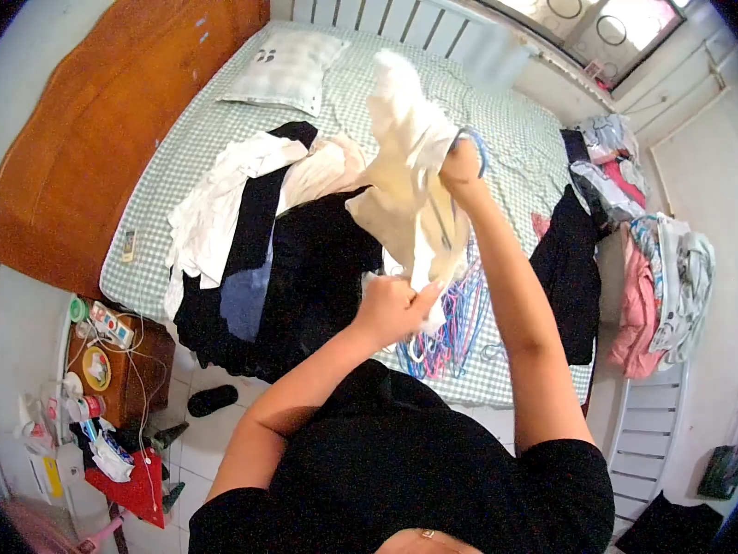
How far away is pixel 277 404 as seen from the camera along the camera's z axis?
1.073ft

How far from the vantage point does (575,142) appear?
128.3cm

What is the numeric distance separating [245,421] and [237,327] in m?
0.456

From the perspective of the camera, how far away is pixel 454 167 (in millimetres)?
323

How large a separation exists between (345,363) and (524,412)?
0.236 m

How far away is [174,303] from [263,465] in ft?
2.329

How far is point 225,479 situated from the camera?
21.8cm

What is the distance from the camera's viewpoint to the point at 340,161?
86.7 cm

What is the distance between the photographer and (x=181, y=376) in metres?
1.038

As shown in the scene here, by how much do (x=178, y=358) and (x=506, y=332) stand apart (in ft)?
4.317

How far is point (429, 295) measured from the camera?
33.3 centimetres

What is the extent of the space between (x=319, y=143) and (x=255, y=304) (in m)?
0.601

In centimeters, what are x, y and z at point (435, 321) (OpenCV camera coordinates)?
(18.5, 12.5, 77.3)

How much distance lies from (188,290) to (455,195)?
2.586 ft

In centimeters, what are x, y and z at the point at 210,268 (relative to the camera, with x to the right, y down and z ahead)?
(-45.7, -2.4, 73.0)

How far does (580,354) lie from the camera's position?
98.3 cm

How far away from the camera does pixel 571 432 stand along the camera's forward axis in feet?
0.666

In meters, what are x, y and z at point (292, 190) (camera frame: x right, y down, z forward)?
(-0.220, -0.251, 0.779)
